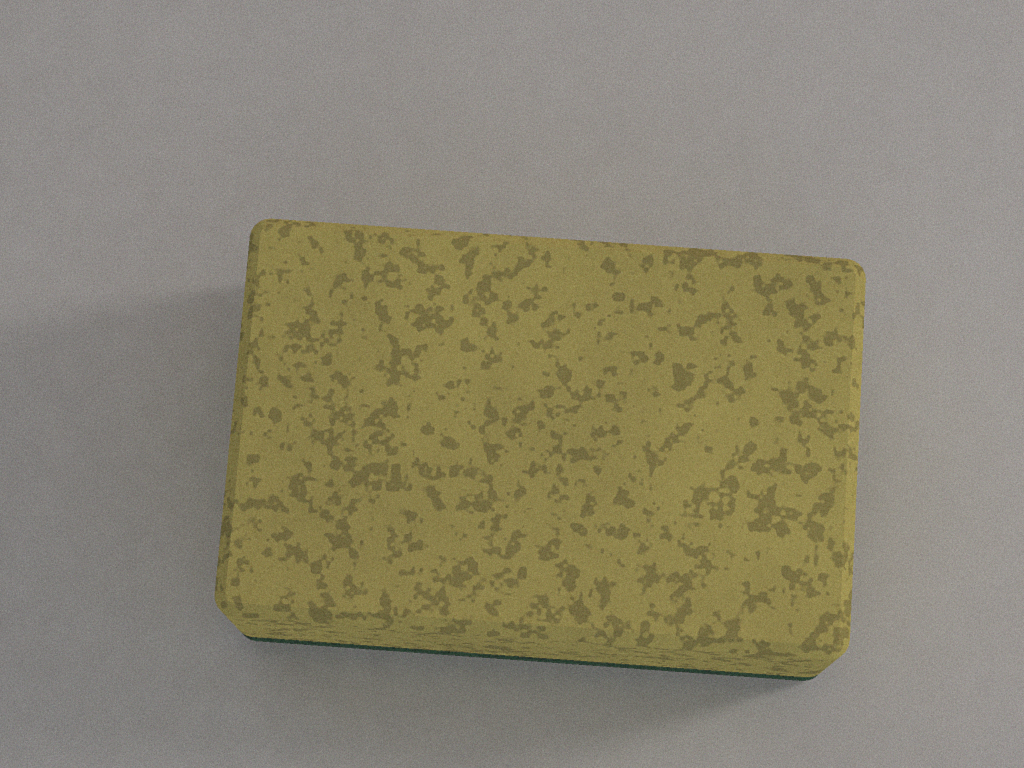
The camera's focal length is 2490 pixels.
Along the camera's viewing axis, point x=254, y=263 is 0.416 m out.
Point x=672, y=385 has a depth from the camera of 0.411 m.
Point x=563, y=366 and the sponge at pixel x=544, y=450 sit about 0.014 m from each other.
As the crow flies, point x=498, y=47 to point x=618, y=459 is 0.096 m.
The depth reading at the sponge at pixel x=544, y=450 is 0.409 m.
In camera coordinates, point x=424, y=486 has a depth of 0.408 m.
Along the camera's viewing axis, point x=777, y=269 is 0.415 m out.
